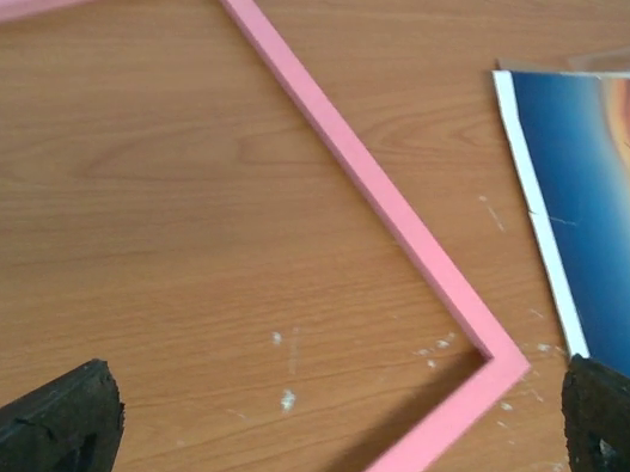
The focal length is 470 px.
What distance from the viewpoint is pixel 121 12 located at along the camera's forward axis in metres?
0.375

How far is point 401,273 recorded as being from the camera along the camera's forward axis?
0.337m

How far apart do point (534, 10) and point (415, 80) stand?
0.202 metres

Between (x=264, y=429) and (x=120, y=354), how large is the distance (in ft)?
0.315

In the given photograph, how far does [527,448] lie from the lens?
1.008 feet

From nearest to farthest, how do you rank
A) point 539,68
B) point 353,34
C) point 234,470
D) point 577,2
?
1. point 234,470
2. point 353,34
3. point 539,68
4. point 577,2

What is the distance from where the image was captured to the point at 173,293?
30.0 cm

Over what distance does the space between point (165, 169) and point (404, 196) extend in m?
0.179

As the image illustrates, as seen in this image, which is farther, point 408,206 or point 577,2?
point 577,2

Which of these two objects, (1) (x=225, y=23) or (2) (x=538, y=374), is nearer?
(2) (x=538, y=374)

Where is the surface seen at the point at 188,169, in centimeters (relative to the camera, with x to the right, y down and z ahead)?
(-9.0, -4.8, 33.5)

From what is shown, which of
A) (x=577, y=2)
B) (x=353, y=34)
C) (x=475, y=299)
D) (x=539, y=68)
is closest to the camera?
(x=475, y=299)

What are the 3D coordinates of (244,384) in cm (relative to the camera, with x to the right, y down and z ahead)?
(-4.2, 9.0, 28.9)

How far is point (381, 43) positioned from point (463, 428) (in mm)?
327

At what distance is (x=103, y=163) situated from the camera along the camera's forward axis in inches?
12.75

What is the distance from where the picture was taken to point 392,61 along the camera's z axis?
1.367ft

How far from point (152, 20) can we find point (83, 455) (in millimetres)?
374

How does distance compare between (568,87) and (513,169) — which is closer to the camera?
(513,169)

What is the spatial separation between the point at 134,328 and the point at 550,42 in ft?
1.580

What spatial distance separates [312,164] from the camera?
0.357 meters

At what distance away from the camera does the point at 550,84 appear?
1.453 ft

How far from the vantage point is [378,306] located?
12.77 inches

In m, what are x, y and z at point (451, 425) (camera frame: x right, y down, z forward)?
(0.084, 0.116, 0.286)
